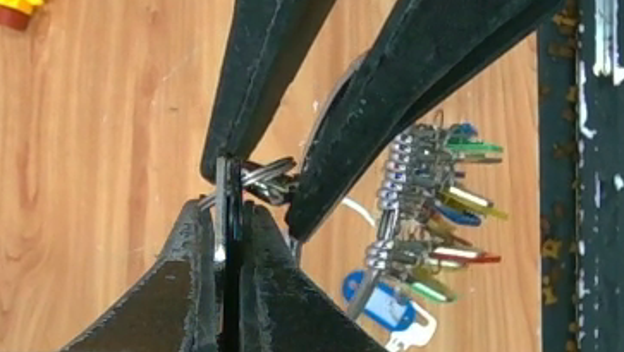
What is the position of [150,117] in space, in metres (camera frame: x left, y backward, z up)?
(0.117, -0.525, 0.042)

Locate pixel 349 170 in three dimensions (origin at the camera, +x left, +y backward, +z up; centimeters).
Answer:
(-0.6, -13.4, 0.1)

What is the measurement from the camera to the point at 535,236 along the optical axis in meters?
0.455

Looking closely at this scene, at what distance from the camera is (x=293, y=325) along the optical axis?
0.088 metres

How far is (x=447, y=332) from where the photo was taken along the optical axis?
1.522ft

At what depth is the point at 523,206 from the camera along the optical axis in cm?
45.7

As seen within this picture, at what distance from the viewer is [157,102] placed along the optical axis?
1.719 ft

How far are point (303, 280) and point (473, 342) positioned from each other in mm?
378

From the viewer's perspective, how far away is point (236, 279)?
0.105 meters

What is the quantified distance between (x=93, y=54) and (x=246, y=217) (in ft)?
1.475

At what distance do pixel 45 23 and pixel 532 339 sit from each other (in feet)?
1.341

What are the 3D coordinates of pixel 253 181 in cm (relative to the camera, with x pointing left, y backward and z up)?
(1.1, -13.9, -0.1)

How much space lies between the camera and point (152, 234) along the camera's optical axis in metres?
0.518

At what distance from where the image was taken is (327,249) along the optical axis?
1.594ft

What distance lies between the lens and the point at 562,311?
0.457 metres

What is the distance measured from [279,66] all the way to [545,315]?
36.9 cm
